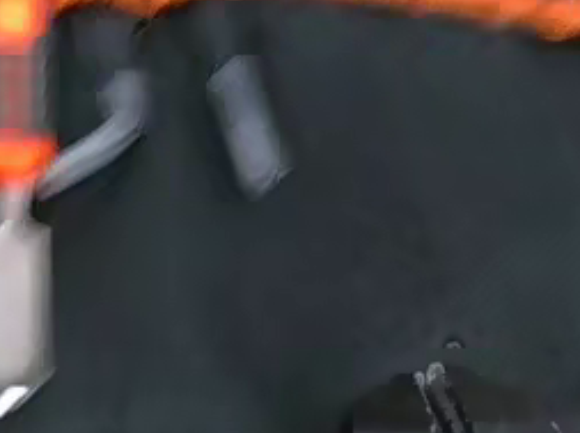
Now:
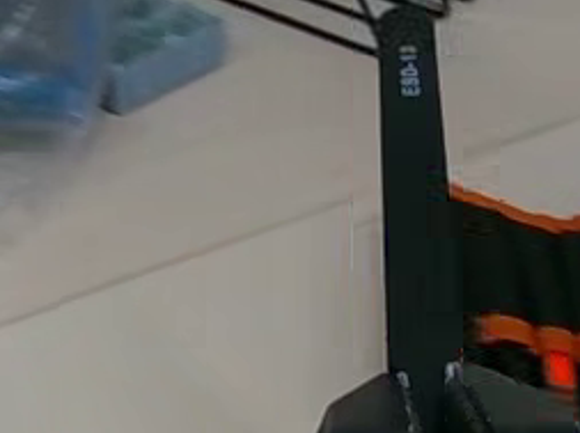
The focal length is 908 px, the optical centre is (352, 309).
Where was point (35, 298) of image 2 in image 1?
out of view
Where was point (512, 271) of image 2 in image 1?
out of view
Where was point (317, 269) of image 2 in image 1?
out of view
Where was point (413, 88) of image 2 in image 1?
moved
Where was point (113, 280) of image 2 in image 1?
out of view
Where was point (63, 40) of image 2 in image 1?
out of view
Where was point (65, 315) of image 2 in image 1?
out of view
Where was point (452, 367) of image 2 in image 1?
on the gripper
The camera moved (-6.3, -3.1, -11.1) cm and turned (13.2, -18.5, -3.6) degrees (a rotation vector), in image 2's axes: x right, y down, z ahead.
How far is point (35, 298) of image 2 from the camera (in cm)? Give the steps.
Same point in image 1: out of view, so can't triangulate
Depth by eye: about 29.7 cm
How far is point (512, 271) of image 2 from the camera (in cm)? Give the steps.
Same point in image 1: out of view, so can't triangulate
Depth by eye: about 29.2 cm
